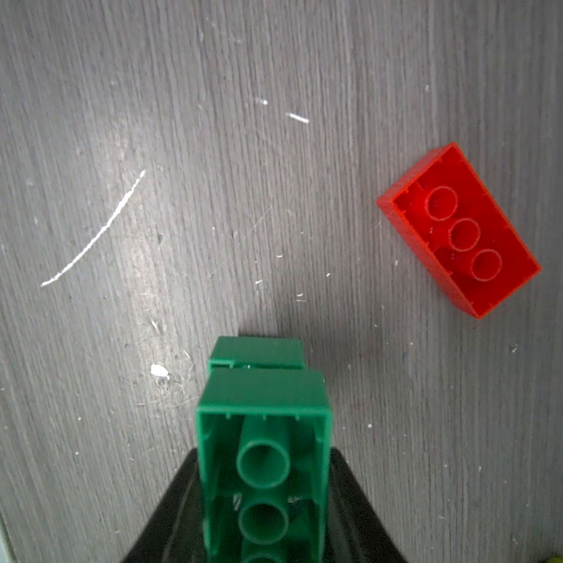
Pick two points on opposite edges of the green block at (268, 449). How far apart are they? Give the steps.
True span: about 3.1 cm
Edge pixels: (198, 449), (329, 449)
Span in the image = 329 - 198 = 131 px
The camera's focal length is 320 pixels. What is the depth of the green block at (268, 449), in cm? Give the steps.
Depth = focal length * true span / span in the image = 320 * 3.1 / 131 = 7.6 cm
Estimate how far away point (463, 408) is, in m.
0.171
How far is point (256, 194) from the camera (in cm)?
15.1
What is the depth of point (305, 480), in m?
0.081
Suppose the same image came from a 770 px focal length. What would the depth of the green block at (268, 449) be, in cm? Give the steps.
Depth = focal length * true span / span in the image = 770 * 3.1 / 131 = 18.2 cm
